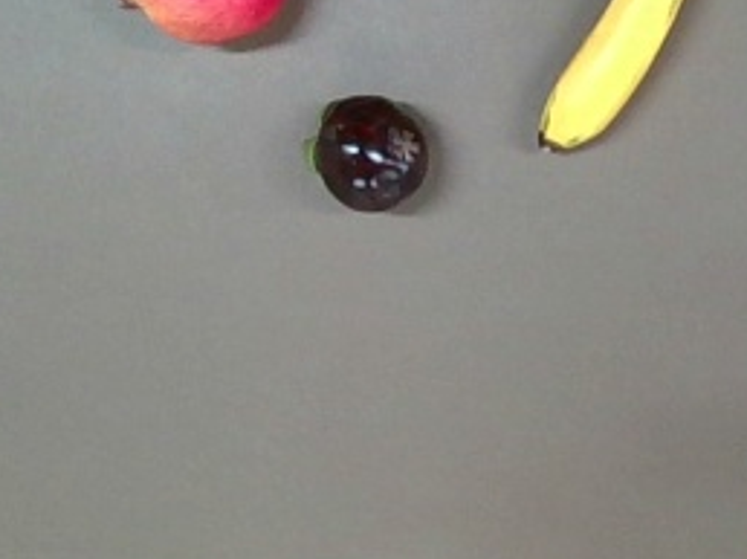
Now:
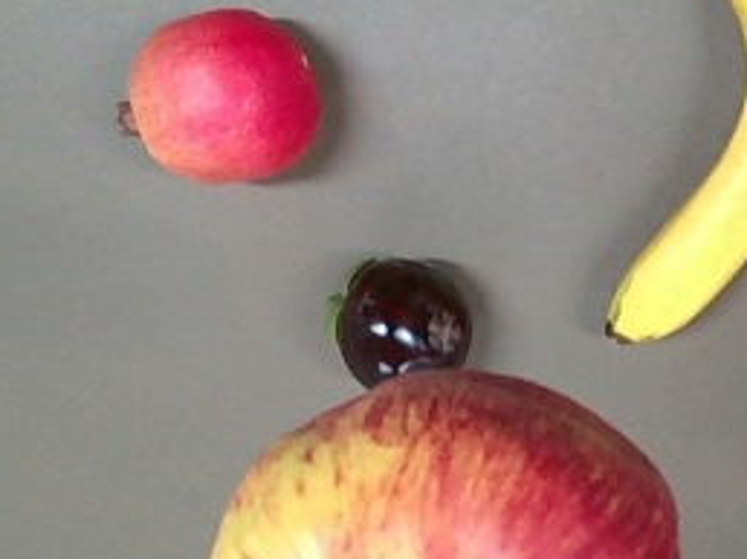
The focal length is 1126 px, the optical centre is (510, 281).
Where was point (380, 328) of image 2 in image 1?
[352, 148]
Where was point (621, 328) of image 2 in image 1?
[551, 135]
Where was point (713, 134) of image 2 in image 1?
out of view
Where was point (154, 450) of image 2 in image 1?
[161, 295]
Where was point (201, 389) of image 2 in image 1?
[198, 236]
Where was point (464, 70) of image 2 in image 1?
out of view
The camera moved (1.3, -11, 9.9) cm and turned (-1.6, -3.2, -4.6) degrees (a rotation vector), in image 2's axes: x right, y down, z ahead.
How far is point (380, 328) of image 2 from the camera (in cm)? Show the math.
Match in image 1: (352, 148)
Lens distortion: small
Corrected for the turn = (352, 148) rotated by (1.6, 3.2, 4.6) degrees = (428, 107)
Shift in y = 107 − 328 = -221 px
Pixels from centre = 107 − 281 = -174 px
Depth = (focal length × move down − pixels from centre × move ahead) / shift = (1126 × (-11) − (-174) × 9.9) / (-221) = (-12386 − (-1722.6)) / (-221) = -10663.4 / (-221) = 48.3 cm
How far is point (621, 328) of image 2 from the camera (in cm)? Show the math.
Match in image 1: (551, 135)
Lens distortion: small
Corrected for the turn = (551, 135) rotated by (1.6, 3.2, 4.6) degrees = (627, 109)
Shift in y = 109 − 328 = -219 px
Pixels from centre = 109 − 281 = -172 px
Depth = (focal length × move down − pixels from centre × move ahead) / shift = (1126 × (-11) − (-172) × 9.9) / (-219) = (-12386 − (-1702.8)) / (-219) = -10683.2 / (-219) = 48.8 cm
